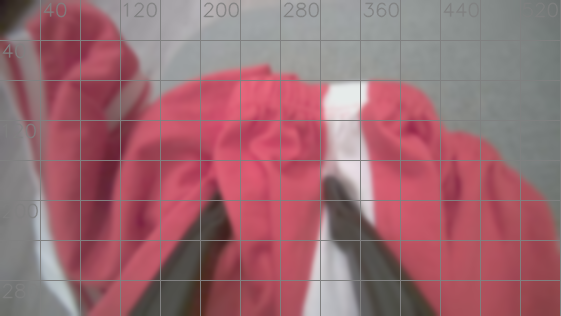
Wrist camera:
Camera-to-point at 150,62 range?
78.9 cm

